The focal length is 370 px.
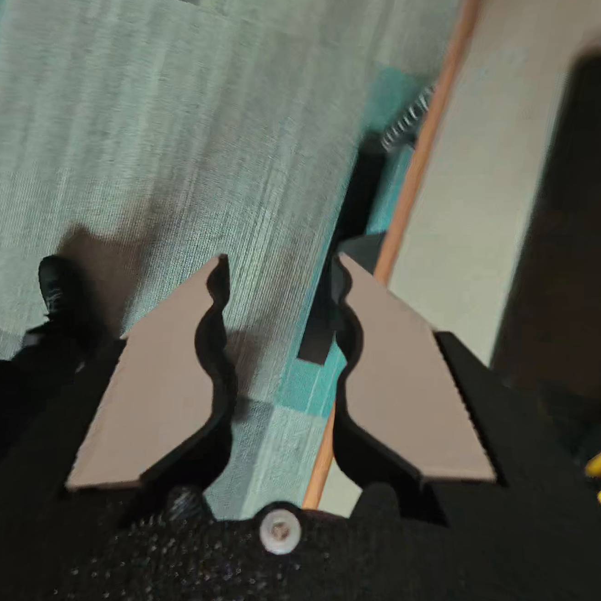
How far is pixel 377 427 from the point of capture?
0.07m

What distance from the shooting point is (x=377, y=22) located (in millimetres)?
905

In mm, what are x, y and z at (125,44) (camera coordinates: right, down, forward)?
(-435, -630, 878)

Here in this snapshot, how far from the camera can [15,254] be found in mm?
922

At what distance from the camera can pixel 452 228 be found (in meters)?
0.18

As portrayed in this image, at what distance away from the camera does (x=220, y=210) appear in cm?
93.8

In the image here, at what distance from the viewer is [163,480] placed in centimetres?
6.2

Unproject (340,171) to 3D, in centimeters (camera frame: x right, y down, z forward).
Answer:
(9.6, -33.0, 94.3)

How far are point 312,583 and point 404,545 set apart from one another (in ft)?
0.04

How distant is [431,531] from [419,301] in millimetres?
141

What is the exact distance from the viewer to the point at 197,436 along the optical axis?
2.68 inches

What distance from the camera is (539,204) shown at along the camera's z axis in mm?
180

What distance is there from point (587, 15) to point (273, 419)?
3.208ft

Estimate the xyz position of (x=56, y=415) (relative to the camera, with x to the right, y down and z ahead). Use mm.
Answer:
(-48, 23, 70)

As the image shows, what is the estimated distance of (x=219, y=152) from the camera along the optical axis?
921 mm
